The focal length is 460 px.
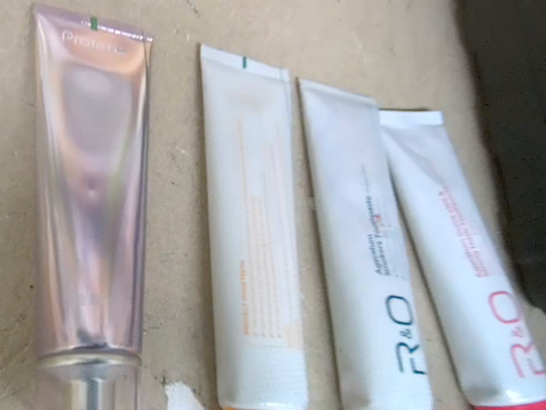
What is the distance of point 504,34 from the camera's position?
0.321m

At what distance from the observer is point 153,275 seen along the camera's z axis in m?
0.180

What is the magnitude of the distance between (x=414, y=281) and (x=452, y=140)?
9.5cm

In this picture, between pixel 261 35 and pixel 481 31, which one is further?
pixel 481 31

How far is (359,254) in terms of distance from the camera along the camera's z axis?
217 mm

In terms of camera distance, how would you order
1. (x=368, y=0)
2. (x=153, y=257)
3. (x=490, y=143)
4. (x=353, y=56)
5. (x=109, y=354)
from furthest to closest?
(x=490, y=143) → (x=368, y=0) → (x=353, y=56) → (x=153, y=257) → (x=109, y=354)

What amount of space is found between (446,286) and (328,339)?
6.6cm

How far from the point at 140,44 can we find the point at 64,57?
3.8 cm

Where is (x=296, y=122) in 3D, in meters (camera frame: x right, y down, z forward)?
(0.009, -0.039, 0.247)

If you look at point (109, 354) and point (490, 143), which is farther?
point (490, 143)

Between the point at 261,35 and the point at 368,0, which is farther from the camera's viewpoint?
the point at 368,0

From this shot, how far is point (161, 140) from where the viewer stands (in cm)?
19.9

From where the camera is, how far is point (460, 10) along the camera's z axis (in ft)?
1.188

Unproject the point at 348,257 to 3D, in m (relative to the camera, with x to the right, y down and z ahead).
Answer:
(0.029, 0.021, 0.216)

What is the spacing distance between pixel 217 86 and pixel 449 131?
0.528 ft

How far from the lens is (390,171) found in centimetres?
26.8

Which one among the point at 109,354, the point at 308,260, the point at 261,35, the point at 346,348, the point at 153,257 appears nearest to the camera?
the point at 109,354

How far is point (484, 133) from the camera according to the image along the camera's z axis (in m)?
0.331

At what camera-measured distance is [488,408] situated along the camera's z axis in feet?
0.787

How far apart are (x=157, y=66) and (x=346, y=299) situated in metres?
0.128

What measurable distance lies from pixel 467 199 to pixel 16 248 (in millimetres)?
224

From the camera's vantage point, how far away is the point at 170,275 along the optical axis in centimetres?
18.5

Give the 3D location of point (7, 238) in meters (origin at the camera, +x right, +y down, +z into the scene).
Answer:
(-0.096, 0.012, 0.150)
